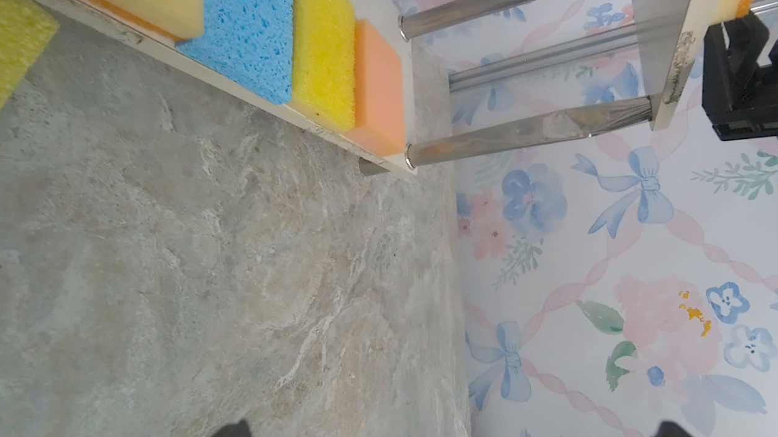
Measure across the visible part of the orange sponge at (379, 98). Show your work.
Physical size ≈ 10.5 cm
Edge pixels: (374, 153), (385, 40)
Size in pixels = √((385 − 374)² + (153 − 40)²) = 114 px
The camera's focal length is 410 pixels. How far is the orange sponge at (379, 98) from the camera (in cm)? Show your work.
Distance from the camera = focal length × physical size / size in pixels = 410 × 10.5 / 114 = 37.8 cm
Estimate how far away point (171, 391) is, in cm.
27.0
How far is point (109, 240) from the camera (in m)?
0.25
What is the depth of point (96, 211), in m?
0.24
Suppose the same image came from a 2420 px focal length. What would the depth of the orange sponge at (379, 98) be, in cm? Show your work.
Distance from the camera = focal length × physical size / size in pixels = 2420 × 10.5 / 114 = 222.9 cm
